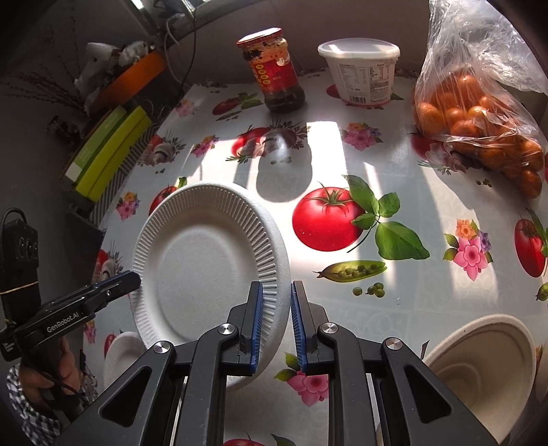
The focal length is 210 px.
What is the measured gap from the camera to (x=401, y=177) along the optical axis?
0.584 ft

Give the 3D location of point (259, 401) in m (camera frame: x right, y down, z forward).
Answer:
(-0.012, 0.141, 0.133)

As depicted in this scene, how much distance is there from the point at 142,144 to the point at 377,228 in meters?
0.576

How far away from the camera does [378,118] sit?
22.4 cm

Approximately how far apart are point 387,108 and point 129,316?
464 millimetres

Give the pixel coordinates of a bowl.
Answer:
[480,364]

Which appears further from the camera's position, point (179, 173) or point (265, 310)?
point (179, 173)

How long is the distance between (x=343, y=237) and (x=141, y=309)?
201 mm

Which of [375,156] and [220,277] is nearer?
[220,277]

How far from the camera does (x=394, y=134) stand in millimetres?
204

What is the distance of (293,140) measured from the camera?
0.252 metres

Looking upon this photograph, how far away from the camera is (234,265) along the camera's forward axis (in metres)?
0.150

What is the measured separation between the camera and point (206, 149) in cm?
31.4

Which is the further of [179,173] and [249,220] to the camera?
[179,173]

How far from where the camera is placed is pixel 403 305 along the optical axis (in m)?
0.132

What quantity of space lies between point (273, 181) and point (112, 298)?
0.676 feet

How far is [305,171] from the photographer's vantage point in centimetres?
22.1

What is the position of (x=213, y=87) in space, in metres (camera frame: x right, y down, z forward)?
(-0.153, -0.365, 0.425)
